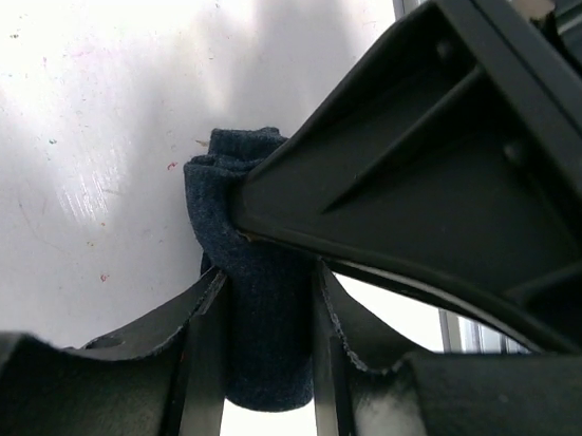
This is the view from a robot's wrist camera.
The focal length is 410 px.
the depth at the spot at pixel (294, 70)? 0.164m.
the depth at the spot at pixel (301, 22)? 0.163m.
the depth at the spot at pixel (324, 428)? 0.101m.
